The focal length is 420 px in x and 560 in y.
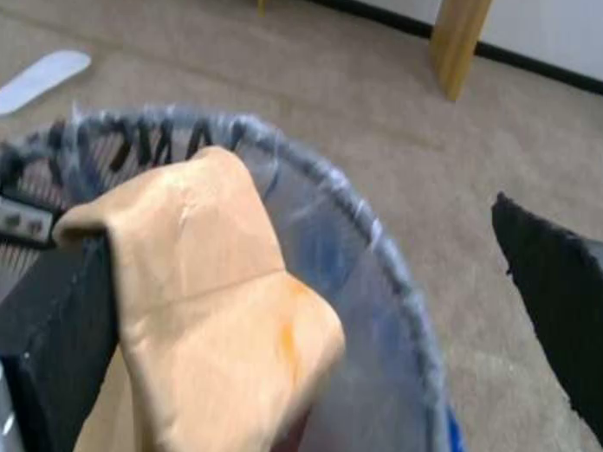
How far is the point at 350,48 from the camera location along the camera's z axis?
5.138 feet

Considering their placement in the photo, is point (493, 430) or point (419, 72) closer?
point (493, 430)

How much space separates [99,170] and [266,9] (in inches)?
59.41

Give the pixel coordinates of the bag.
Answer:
[211, 322]

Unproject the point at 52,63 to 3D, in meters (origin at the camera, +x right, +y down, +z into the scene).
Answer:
(-0.635, -0.311, 1.048)

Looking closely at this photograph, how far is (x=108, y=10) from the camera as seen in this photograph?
4.301 feet

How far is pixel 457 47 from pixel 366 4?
0.510 meters

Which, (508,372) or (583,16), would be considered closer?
(508,372)

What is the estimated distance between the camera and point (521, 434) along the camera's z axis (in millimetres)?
704

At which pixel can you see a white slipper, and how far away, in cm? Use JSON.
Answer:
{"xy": [37, 80], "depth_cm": 99.0}

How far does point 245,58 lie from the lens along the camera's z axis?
4.344 feet

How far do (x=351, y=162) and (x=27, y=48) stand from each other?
880 mm

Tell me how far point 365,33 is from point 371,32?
0.031 m

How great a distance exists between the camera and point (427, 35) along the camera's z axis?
181.7 centimetres

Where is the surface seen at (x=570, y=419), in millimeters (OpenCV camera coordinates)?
(468, 253, 745)

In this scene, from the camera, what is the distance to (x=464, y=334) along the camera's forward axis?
2.669 feet

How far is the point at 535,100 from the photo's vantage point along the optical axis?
164.1cm

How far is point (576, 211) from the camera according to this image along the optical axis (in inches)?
46.93
